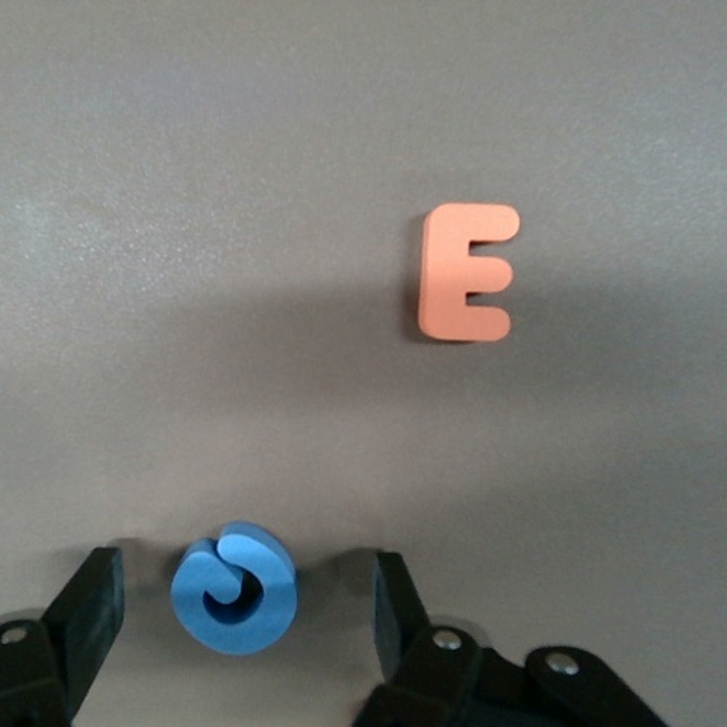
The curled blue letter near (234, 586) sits 15 centimetres from the camera.
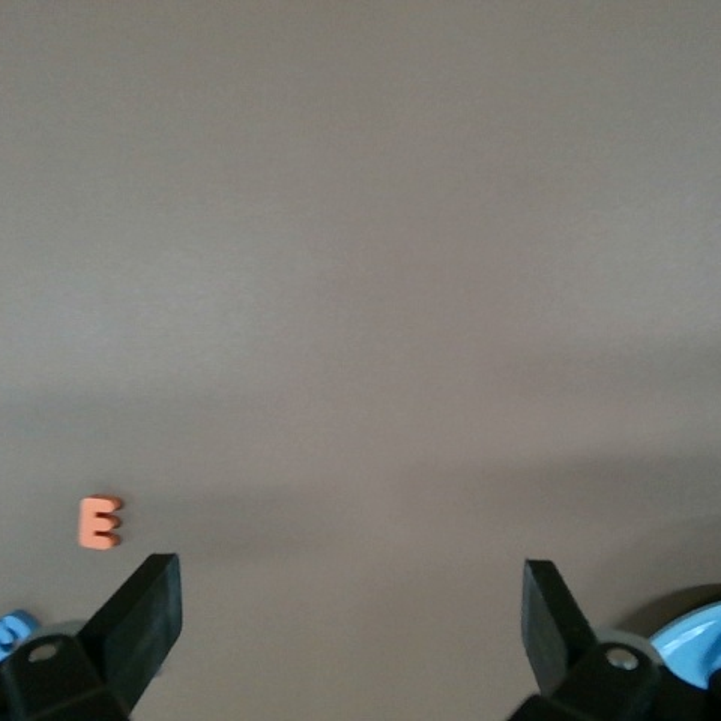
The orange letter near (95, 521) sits 36 centimetres from the camera.
